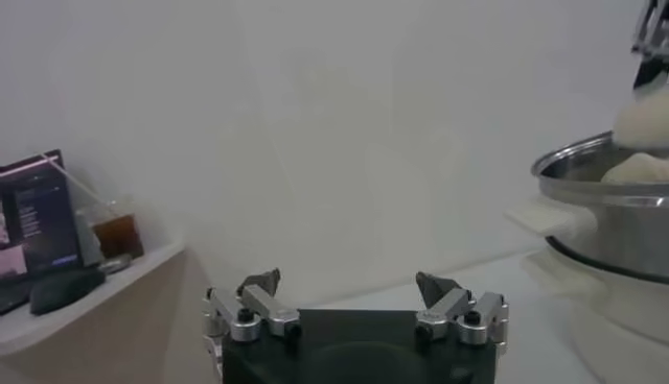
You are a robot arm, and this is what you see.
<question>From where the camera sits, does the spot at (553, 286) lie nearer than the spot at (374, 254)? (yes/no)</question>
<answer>Yes</answer>
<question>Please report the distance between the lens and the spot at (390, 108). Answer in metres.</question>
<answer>That's 0.640 metres.</answer>
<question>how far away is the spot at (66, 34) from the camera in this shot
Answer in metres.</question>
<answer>The camera is 0.667 metres from the spot at (66, 34).</answer>
